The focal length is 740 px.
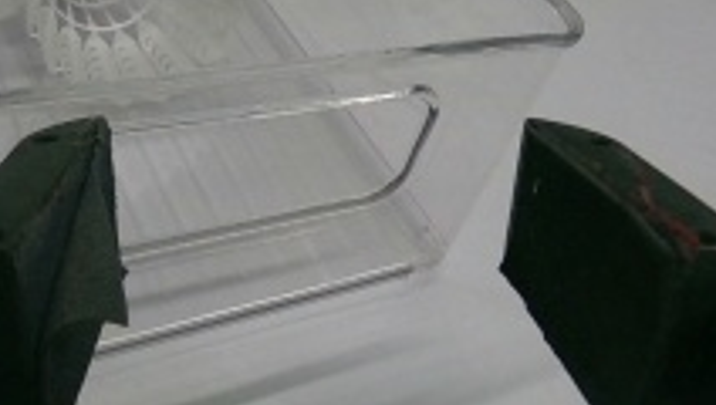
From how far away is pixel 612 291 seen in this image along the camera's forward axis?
90mm

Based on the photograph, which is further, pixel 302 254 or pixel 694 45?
pixel 694 45

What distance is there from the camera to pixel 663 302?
0.270 feet

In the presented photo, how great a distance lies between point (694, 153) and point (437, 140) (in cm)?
17.2

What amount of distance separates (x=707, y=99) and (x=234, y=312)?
0.241m

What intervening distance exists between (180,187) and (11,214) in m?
0.124

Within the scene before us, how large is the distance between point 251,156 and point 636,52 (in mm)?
201

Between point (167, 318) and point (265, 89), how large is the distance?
2.77 inches

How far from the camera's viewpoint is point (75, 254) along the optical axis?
0.086 m

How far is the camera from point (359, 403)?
0.169 m

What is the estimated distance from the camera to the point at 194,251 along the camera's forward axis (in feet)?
0.607

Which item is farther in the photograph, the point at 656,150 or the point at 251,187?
the point at 656,150

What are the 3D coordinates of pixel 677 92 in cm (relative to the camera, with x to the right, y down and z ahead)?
(13.2, -4.6, 32.1)

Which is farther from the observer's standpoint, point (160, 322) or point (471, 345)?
point (471, 345)

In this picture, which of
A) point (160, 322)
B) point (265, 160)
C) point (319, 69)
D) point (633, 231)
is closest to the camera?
point (633, 231)

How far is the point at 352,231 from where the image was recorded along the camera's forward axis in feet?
0.678

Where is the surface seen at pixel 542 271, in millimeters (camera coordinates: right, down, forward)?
(25, 10, 105)

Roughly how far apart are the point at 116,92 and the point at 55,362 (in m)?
0.037

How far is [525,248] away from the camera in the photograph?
0.109 meters

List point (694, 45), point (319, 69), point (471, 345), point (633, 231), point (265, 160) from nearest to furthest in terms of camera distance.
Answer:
point (633, 231), point (319, 69), point (471, 345), point (265, 160), point (694, 45)

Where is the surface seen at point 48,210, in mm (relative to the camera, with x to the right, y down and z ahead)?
(-34, 1, 78)

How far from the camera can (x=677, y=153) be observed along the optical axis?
0.942 ft

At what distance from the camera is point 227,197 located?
202mm
